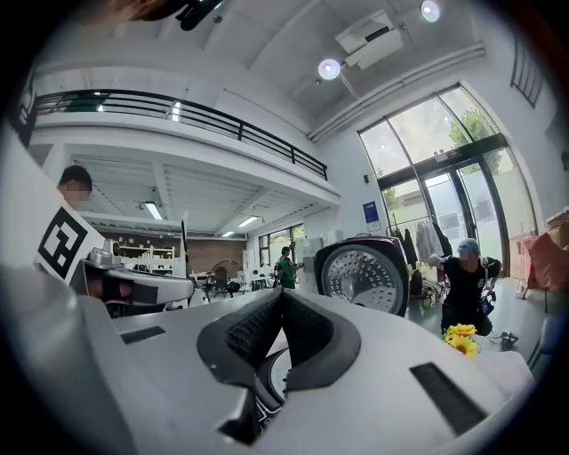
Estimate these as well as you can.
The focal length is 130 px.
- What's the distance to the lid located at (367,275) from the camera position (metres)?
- It's roughly 0.29 m from the lens.
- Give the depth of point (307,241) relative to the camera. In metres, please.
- It's roughly 3.61 m from the lens.
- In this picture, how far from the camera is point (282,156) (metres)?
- Roughly 2.81 m.
